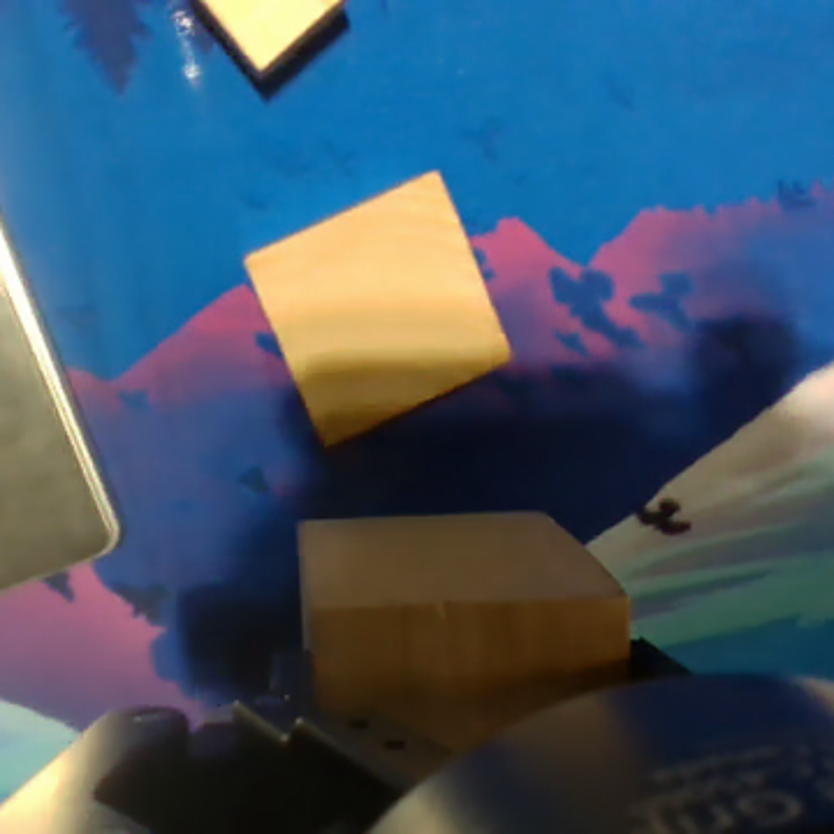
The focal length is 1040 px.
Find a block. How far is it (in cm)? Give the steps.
Pixel: (369, 286)
Opposite edges: (283, 352), (476, 267)
Apparent size = sqrt((476 - 283)**2 + (352 - 267)**2) = 211 px
Real size ~ 4.8 cm
Distance = focal length * real size / apparent size = 1040 * 4.8 / 211 = 23.7 cm
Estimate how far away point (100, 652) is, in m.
0.307
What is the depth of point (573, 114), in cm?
28.2
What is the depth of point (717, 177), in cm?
28.6
